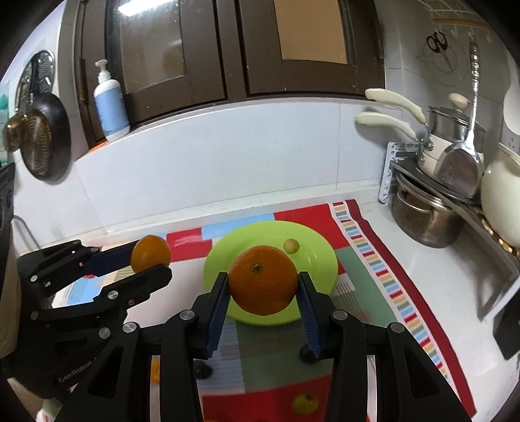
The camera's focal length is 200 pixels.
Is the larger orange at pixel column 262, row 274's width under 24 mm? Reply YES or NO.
NO
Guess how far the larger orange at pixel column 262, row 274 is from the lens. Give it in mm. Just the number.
101
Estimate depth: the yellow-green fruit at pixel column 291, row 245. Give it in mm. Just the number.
340
